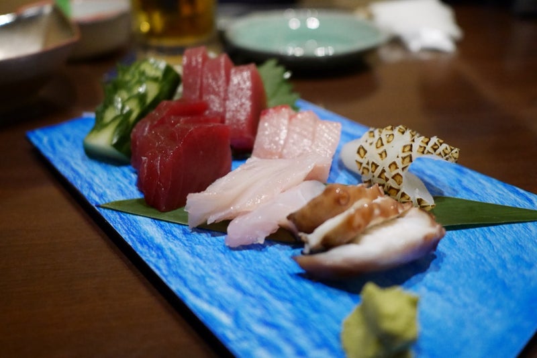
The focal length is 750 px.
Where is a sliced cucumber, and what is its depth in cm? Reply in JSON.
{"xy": [129, 107], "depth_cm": 43.0}
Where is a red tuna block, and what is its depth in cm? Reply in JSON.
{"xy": [182, 162], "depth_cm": 37.1}
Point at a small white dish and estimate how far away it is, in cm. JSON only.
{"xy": [303, 37], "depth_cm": 64.7}
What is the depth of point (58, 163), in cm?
42.1
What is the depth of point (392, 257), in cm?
31.5
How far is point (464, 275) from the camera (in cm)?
32.4
